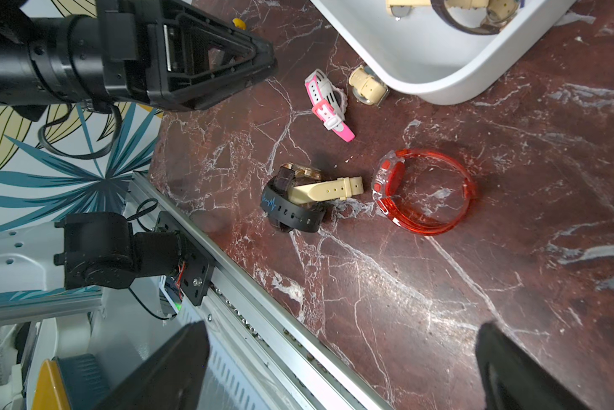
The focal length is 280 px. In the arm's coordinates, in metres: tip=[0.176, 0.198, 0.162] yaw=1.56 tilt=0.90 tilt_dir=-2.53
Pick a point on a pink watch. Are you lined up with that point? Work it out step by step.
Pink watch: at (328, 110)
Going straight down, the gripper lands at: (457, 287)
Gap right in the image ≈ -0.099 m
Gap up in the image ≈ 0.147 m
Image right, in the arm's axes = (cos(yaw), sin(yaw)) = (cos(1.56), sin(1.56)) = (0.011, 1.000)
Image up, in the arm's axes = (-sin(yaw), cos(yaw)) = (-1.000, 0.011)
Move = gap right × image right + gap up × image up = -0.099 × (0.011, 1.000) + 0.147 × (-1.000, 0.011) = (-0.148, -0.097) m
Target = tip + move = (0.176, 0.198) + (-0.148, -0.097) = (0.028, 0.101) m
Length of the move = √((-0.148)² + (-0.097)²) = 0.177 m
Lined up (within 0.02 m)? 0.177 ≥ 0.02, so no
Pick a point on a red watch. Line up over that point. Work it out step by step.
Red watch: at (389, 173)
Going straight down, the gripper lands at: (457, 287)
Gap right in the image ≈ -0.037 m
Gap up in the image ≈ 0.081 m
Image right, in the arm's axes = (cos(yaw), sin(yaw)) = (cos(1.56), sin(1.56)) = (0.011, 1.000)
Image up, in the arm's axes = (-sin(yaw), cos(yaw)) = (-1.000, 0.011)
Move = gap right × image right + gap up × image up = -0.037 × (0.011, 1.000) + 0.081 × (-1.000, 0.011) = (-0.081, -0.036) m
Target = tip + move = (0.176, 0.198) + (-0.081, -0.036) = (0.095, 0.162) m
Length of the move = √((-0.081)² + (-0.036)²) = 0.089 m
Lined up to begin with (within 0.02 m)? 0.089 ≥ 0.02, so no
